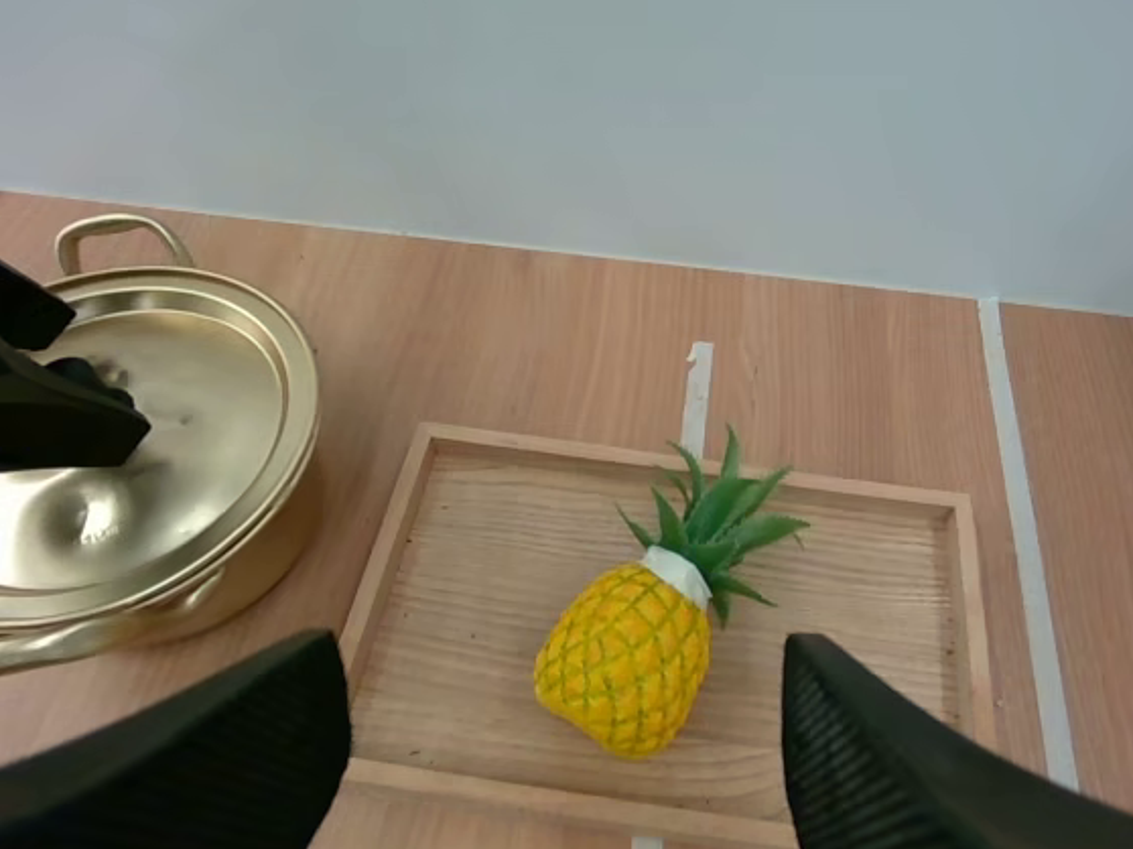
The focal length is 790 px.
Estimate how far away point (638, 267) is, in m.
0.467
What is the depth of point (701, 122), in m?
0.388
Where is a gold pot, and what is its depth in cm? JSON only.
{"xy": [135, 553], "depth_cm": 28.2}
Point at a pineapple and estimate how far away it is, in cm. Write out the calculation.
Position in the image: (622, 661)
Opposite edges: (577, 724), (748, 480)
Apparent size = √((748 − 577)² + (724 − 480)²) = 298 px
Actual size ≈ 11.0 cm
Depth = focal length × actual size / apparent size = 790 × 11.0 / 298 = 29.2 cm
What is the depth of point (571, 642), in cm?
27.9
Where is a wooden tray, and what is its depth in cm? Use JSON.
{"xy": [500, 523], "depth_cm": 36.3}
